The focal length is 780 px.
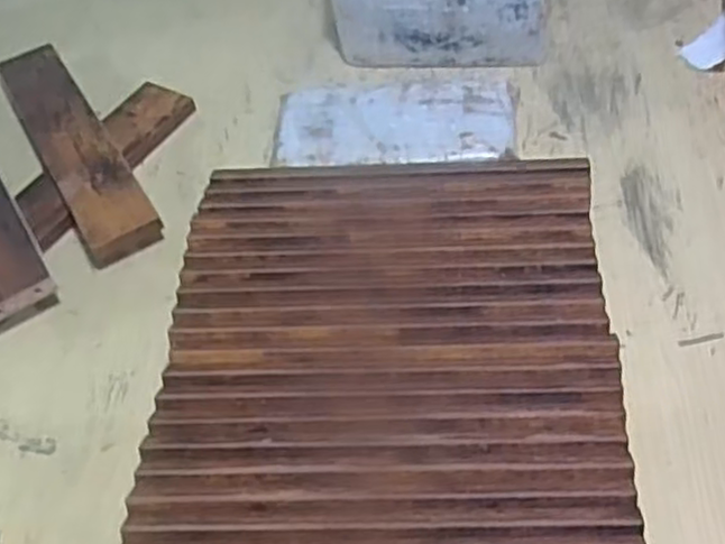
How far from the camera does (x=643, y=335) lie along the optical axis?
0.587 metres

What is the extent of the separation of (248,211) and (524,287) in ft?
0.747

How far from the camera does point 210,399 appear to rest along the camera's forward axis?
530 mm

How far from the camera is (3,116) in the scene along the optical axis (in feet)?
2.690

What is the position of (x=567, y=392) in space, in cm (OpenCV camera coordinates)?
(13.6, 7.9, 50.4)

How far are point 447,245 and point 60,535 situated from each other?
1.115 feet

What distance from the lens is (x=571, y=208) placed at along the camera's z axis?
0.600 m

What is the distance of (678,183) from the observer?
2.235 feet

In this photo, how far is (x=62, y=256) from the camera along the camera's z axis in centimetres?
69.5

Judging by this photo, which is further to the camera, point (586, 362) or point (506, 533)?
point (586, 362)

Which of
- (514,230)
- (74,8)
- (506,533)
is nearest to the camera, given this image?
(506,533)

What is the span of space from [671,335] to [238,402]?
12.98 inches

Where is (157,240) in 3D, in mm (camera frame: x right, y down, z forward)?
(-179, -27, 702)

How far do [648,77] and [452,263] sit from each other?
356 millimetres

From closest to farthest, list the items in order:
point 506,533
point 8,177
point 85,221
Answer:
1. point 506,533
2. point 85,221
3. point 8,177

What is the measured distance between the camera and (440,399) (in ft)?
1.666

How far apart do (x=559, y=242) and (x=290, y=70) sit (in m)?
0.385

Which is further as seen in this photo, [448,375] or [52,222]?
[52,222]

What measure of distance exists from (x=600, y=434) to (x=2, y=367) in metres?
0.464

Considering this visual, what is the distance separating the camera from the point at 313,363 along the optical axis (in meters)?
0.540

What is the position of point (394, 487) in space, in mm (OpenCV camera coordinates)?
(20, 133, 475)

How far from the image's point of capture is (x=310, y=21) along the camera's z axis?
87.5cm

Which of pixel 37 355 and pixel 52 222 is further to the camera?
pixel 52 222
